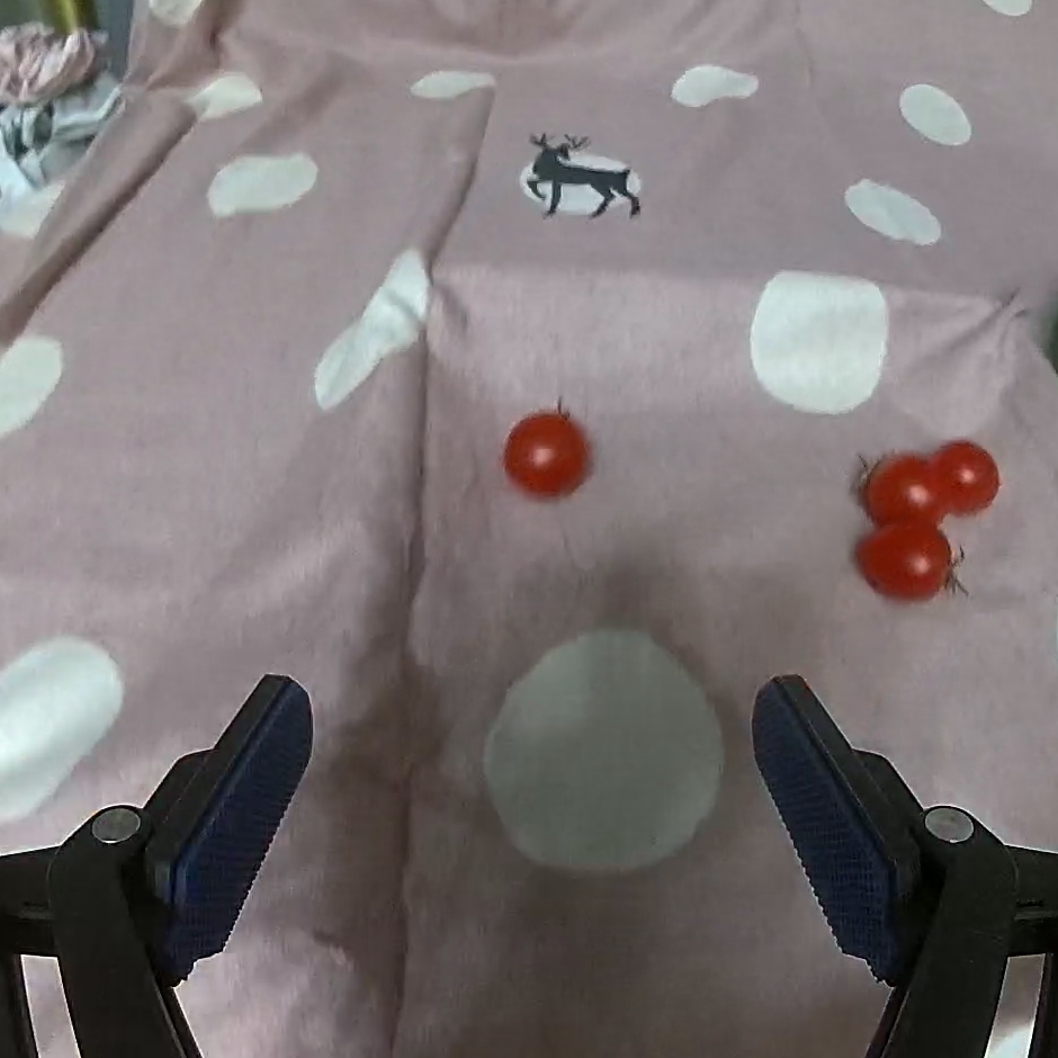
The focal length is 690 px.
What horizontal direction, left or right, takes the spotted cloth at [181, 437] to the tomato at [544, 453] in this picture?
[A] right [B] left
A
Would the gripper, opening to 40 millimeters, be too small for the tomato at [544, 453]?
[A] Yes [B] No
B
